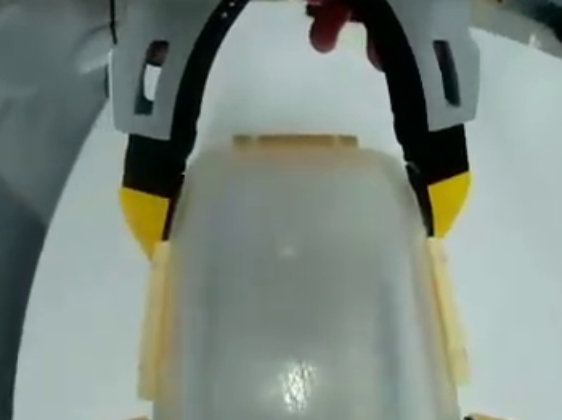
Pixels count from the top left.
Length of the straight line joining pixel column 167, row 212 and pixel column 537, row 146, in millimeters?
about 361 mm
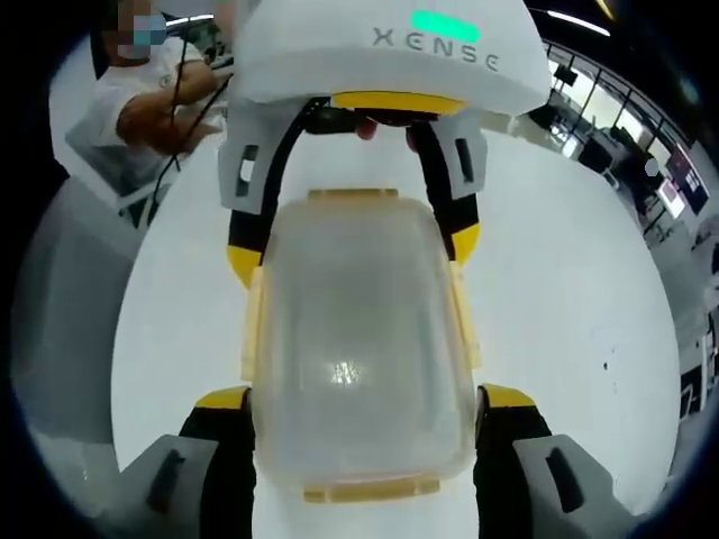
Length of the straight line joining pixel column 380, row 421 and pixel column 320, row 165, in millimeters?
about 284 mm
